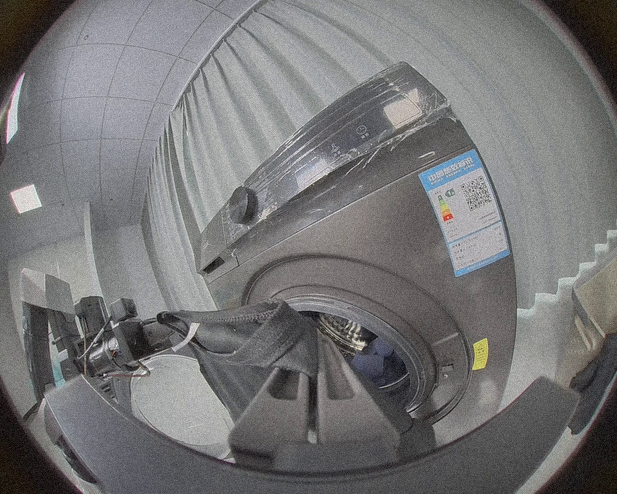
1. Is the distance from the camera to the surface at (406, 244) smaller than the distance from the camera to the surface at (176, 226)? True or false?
True.
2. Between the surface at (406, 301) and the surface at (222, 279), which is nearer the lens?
The surface at (406, 301).
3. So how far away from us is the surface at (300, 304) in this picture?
Around 252 millimeters.
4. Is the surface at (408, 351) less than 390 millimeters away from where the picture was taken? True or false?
True.
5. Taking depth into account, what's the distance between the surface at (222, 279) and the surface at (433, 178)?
Around 413 millimeters.
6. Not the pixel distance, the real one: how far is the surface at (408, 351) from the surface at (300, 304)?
Around 169 millimeters.
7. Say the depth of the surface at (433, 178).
Around 129 millimeters.
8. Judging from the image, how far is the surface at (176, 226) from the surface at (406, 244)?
Around 1862 millimeters.
